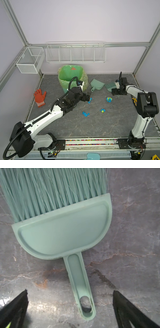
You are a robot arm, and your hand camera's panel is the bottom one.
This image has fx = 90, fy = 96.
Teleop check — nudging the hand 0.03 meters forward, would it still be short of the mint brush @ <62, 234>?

Yes

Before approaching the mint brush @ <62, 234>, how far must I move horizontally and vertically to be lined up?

Left: 0.009 meters and up: 0.047 meters

